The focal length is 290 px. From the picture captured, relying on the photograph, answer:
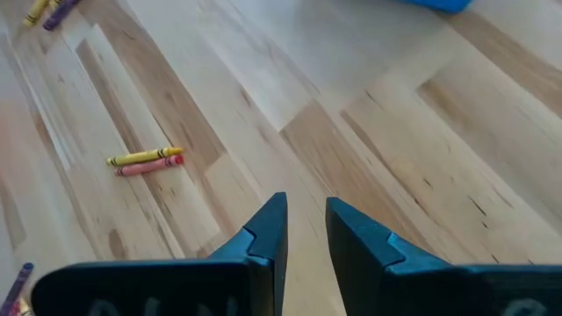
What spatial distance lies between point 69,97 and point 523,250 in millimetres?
436

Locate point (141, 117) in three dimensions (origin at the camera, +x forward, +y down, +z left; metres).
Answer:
(0.280, -0.040, 0.142)

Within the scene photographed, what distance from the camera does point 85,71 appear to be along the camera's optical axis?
12.54 inches

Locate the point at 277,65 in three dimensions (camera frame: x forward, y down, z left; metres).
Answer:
(0.229, -0.075, 0.007)

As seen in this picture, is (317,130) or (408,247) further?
(317,130)

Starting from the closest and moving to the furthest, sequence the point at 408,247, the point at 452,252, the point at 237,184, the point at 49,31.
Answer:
the point at 408,247, the point at 452,252, the point at 237,184, the point at 49,31

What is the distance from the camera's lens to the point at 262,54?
23.5 cm

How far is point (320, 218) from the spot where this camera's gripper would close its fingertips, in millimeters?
101

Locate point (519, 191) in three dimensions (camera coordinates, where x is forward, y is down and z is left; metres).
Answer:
(0.164, 0.020, -0.135)

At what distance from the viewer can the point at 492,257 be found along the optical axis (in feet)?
0.55

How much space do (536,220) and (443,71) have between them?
103mm

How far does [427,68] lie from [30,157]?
0.44 meters

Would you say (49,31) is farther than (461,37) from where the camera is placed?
Yes

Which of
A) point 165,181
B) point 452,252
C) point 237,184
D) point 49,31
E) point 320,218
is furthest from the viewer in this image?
point 49,31

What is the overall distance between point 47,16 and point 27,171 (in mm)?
196

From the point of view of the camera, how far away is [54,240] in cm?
31.3

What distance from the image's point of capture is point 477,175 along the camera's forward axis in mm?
172

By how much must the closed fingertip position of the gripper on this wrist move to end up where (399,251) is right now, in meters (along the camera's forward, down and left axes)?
(-0.044, 0.003, -0.016)

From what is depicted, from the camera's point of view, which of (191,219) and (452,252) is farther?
(191,219)

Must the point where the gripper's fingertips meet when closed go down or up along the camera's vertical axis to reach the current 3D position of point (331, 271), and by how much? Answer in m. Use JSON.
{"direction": "down", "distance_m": 0.061}

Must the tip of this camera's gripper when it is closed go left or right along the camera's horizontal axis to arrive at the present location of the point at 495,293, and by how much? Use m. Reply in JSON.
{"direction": "right", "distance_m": 0.017}

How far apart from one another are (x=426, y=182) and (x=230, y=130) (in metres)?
0.15

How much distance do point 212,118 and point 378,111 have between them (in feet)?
0.45

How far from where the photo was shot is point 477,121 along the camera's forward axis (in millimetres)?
175

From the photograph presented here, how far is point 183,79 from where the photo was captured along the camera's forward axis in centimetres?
26.5

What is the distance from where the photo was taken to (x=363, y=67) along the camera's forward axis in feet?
0.67

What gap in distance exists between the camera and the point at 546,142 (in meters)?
0.16
